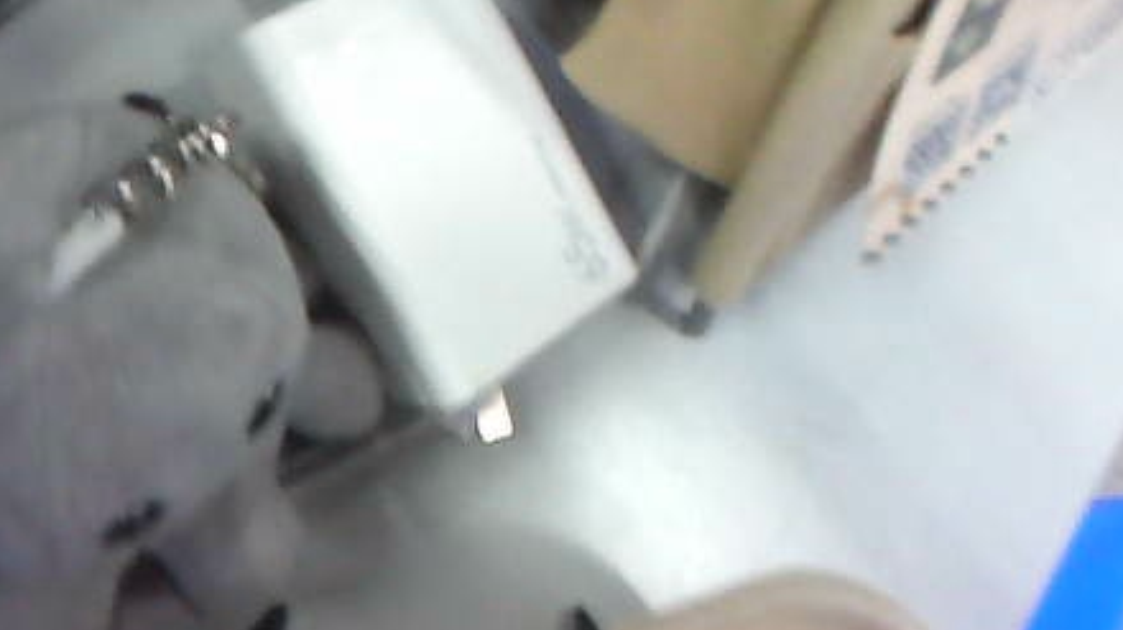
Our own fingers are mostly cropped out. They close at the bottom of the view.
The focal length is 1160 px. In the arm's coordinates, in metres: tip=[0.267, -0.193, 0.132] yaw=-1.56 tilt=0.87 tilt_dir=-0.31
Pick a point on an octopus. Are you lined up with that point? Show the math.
Octopus: pixel (39, 366)
Where the gripper would land, going straight down: (274, 580)
Gap right in the image ≈ -0.034 m
Gap up in the image ≈ 0.024 m
Image right, in the arm's axes = (cos(yaw), sin(yaw)) = (cos(-1.56), sin(-1.56)) = (0.011, -1.000)
Image up, in the arm's axes = (-sin(yaw), cos(yaw)) = (1.000, 0.011)
Move = gap right × image right + gap up × image up = -0.034 × (0.011, -1.000) + 0.024 × (1.000, 0.011) = (0.024, 0.034) m
Goal = tip + move = (0.267, -0.193) + (0.024, 0.034) = (0.291, -0.159) m
Distance to move = √(0.024² + 0.034²) = 0.042 m
Lined up (within 0.02 m)? 0.042 ≥ 0.02, so no
